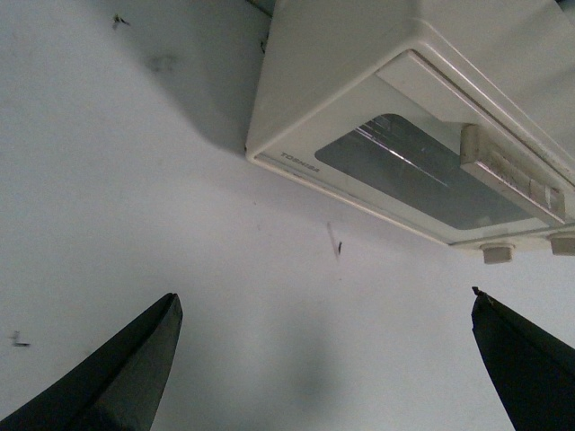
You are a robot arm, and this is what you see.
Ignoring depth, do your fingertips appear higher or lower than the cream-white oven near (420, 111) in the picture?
In the picture, the fingertips appear lower than the cream-white oven near (420, 111).

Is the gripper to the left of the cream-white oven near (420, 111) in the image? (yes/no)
Yes

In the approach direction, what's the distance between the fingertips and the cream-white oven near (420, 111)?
Roughly 5.4 in ahead of the tips.

